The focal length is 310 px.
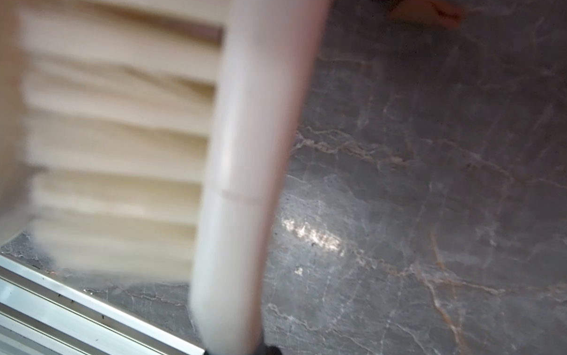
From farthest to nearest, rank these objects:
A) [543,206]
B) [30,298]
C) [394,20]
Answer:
[30,298], [543,206], [394,20]

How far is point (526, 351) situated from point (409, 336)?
0.060 m

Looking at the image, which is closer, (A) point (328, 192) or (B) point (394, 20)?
(B) point (394, 20)

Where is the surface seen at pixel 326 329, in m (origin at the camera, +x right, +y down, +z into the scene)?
(0.024, 0.085, 0.191)

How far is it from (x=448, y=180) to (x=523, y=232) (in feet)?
0.147

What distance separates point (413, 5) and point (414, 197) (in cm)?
8.1

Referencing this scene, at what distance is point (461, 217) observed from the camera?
0.561ft

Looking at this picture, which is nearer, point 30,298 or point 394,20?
point 394,20

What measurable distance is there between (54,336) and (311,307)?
18.5cm

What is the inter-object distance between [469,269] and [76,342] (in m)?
0.254

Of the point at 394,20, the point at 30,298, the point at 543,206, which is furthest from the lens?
the point at 30,298

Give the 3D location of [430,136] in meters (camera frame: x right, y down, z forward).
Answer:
(0.068, -0.018, 0.161)

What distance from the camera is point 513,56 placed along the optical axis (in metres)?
0.151

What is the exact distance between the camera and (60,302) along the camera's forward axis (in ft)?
0.644

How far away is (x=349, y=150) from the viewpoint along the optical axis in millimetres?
163

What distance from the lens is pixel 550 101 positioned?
156mm

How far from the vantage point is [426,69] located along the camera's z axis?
153 mm

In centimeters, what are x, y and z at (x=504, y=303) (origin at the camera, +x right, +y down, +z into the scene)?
(11.4, 6.2, 18.3)

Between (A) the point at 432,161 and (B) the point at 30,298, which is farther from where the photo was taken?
(B) the point at 30,298

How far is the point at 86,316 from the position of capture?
200 mm

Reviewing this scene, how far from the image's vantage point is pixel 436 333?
0.622 ft

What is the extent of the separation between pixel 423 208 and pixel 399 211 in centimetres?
1.1

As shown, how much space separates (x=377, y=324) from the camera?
0.189 meters
